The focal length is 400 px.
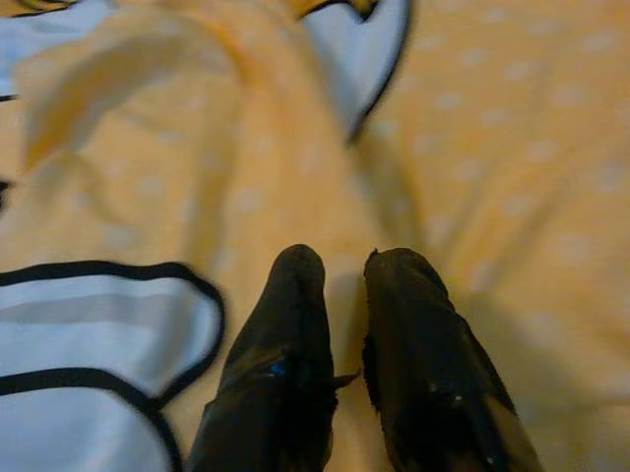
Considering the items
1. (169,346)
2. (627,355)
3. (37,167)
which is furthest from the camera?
(37,167)

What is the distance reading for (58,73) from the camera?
18.2cm

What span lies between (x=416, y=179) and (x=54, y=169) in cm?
15.3

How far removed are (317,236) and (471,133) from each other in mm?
69

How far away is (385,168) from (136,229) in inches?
3.88

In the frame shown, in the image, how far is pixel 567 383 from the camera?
0.337 feet

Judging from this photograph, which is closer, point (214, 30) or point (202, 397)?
point (202, 397)

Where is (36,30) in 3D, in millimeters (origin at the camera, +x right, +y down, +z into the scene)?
(-172, -124, 244)

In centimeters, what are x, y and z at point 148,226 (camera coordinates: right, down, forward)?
(-6.5, -0.2, 15.3)

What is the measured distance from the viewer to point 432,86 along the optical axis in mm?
166

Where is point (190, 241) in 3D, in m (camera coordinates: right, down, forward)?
(-0.048, 0.004, 0.152)

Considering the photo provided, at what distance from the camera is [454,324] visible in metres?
0.068

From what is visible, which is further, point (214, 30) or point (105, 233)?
point (214, 30)

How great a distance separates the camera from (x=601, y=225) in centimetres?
11.4

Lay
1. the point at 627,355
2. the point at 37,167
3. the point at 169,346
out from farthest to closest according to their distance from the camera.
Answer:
the point at 37,167 > the point at 169,346 > the point at 627,355

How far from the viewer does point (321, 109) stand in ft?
0.571

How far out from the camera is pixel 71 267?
14.6cm

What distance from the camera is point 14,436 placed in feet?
0.400

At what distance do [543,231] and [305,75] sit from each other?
4.93 inches

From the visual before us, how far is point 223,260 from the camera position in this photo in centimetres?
14.8

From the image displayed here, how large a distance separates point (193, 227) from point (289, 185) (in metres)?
0.041

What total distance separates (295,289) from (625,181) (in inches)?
4.24

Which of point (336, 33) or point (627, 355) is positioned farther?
point (336, 33)
